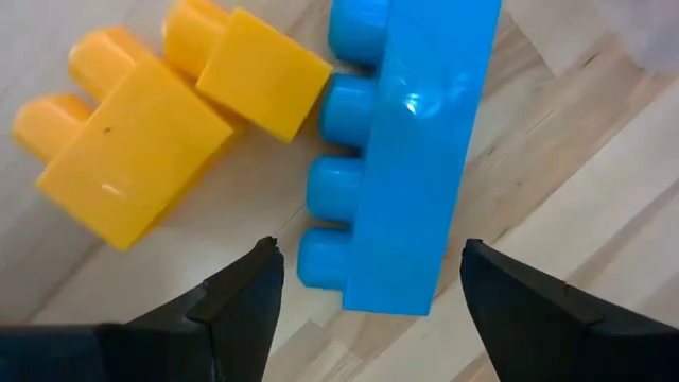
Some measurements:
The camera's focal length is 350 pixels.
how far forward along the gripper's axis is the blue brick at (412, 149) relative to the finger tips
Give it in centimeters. 2.8 cm.
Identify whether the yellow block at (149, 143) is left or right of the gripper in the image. Left.
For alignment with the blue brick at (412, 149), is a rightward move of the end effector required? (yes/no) Yes.
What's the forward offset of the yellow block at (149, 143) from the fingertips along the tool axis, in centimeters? 2.1 cm.
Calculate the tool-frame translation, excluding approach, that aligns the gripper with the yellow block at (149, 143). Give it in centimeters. Left: 7.8 cm, then up: 3.1 cm.
